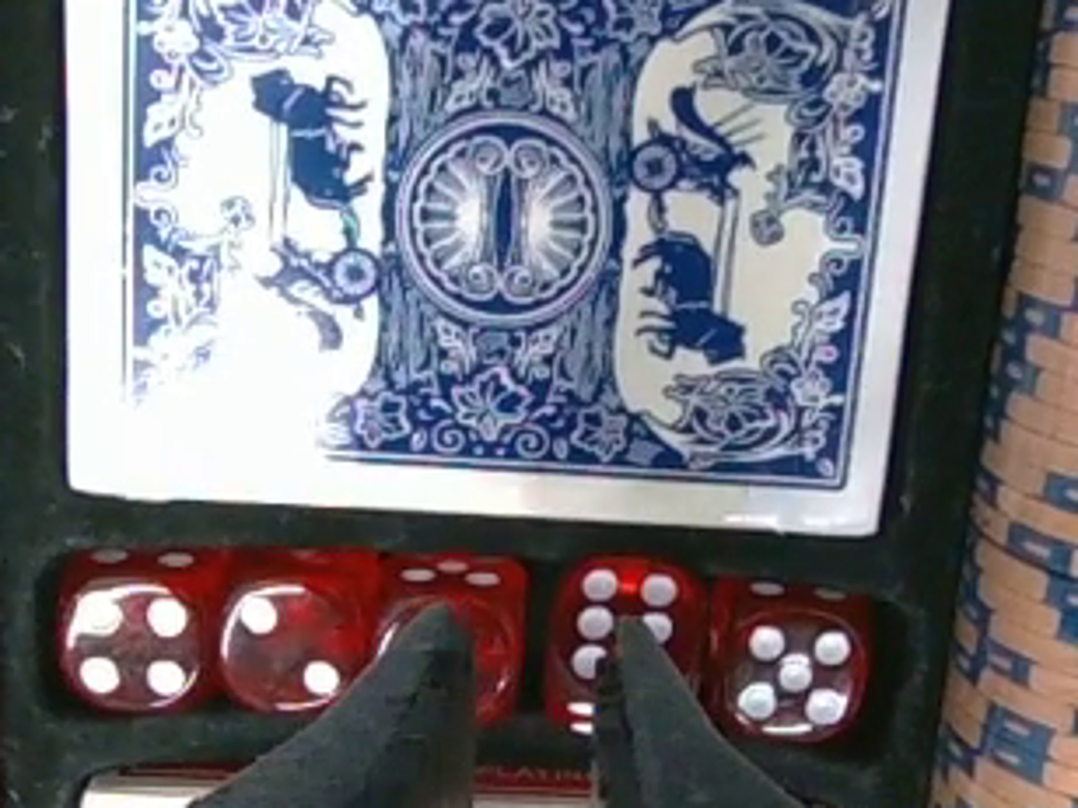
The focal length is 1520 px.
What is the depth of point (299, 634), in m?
0.173
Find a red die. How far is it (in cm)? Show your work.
Pixel: (141, 592)
Endpoints: (143, 550), (143, 711)
Apparent span = 711 - 550 = 161 px
True span ≈ 1.9 cm
Distance = focal length × true span / apparent span = 1520 × 1.9 / 161 = 17.9 cm
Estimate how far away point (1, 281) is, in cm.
16.1
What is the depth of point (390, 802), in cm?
9.6
